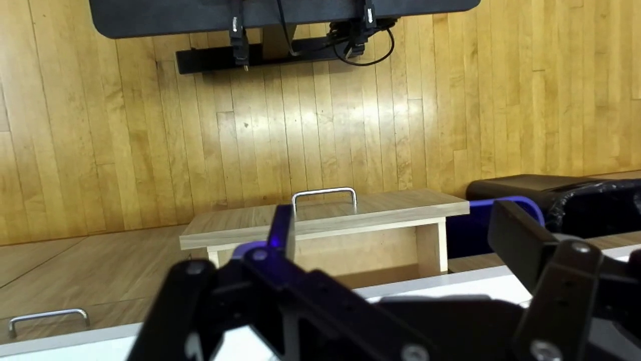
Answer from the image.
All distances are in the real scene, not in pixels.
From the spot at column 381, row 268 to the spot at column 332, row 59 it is eighty-five centimetres.
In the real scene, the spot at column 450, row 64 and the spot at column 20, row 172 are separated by one hundred fifty-two centimetres, point to point.
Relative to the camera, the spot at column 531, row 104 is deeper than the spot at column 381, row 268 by eighty-one centimetres.
